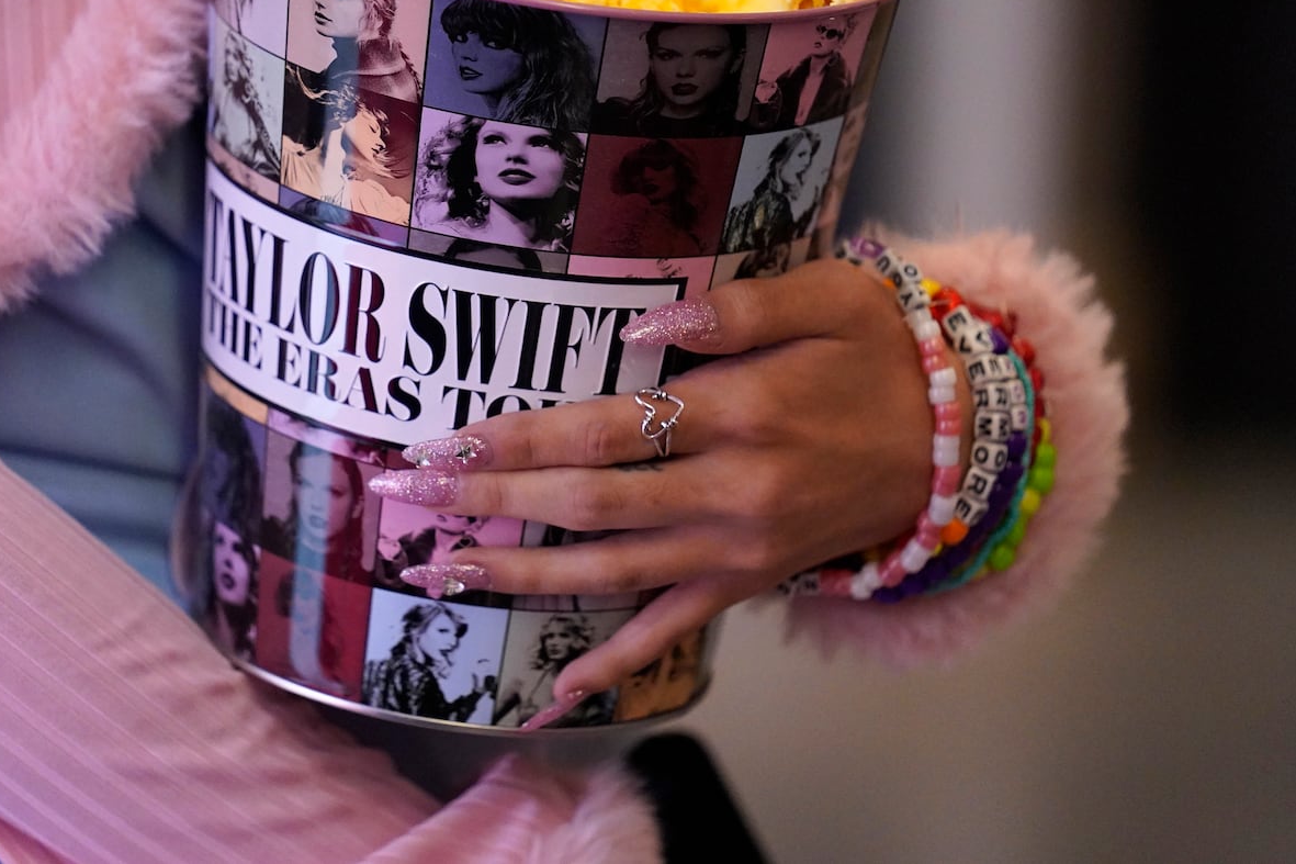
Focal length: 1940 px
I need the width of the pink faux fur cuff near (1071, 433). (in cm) Something like 12.1 centimeters.
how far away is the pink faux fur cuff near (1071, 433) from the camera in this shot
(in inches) It's roughly 21.7 inches from the lens.
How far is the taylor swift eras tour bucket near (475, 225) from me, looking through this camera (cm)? Estimated at 43.0 centimeters.
